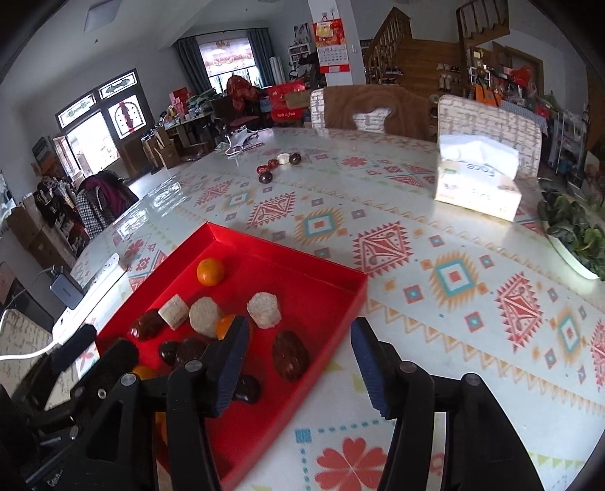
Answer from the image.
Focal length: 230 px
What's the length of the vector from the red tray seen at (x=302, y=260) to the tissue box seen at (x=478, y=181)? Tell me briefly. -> They're about 26.7 cm apart.
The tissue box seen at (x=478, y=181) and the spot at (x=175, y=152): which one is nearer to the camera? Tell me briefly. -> The tissue box seen at (x=478, y=181) is closest.
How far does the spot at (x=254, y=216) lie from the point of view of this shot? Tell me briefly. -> I'd estimate 35.6 cm.
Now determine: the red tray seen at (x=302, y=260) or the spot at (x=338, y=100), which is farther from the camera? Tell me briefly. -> the spot at (x=338, y=100)
